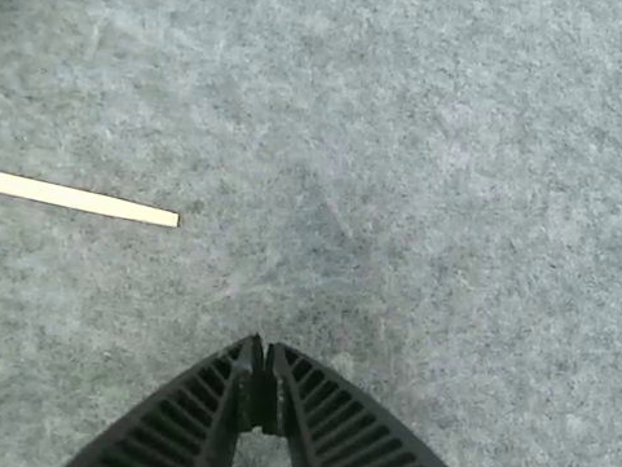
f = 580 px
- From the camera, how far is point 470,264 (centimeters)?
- 22.3 cm
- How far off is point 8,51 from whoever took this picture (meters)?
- 0.184 m
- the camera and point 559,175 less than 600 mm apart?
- yes
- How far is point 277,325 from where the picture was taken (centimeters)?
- 18.2 cm
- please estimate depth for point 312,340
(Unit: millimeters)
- 185 mm
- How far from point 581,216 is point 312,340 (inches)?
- 5.6 in
